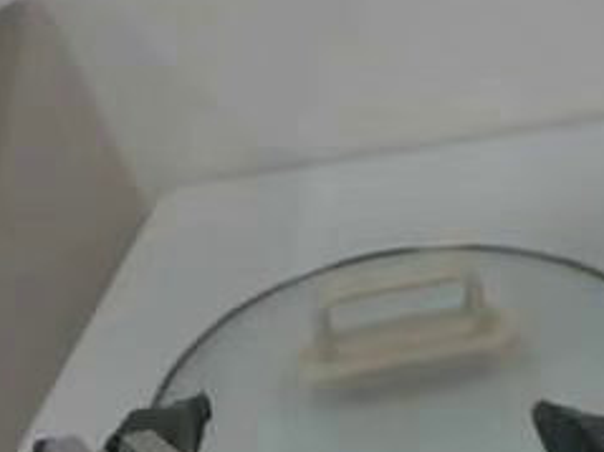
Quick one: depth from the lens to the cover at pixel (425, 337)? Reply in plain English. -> From where the picture was taken, the cover at pixel (425, 337) is about 40.5 cm away.
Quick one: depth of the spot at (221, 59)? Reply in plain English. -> From where the picture was taken, the spot at (221, 59) is about 71.1 cm away.
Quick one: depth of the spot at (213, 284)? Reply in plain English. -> From where the picture was taken, the spot at (213, 284) is about 57.9 cm away.
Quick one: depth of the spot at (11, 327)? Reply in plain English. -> From where the picture was taken, the spot at (11, 327) is about 84.5 cm away.
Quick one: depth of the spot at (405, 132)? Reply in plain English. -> From where the picture was taken, the spot at (405, 132) is about 72.7 cm away.
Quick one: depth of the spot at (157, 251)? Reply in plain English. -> From where the picture was taken, the spot at (157, 251) is about 64.3 cm away.
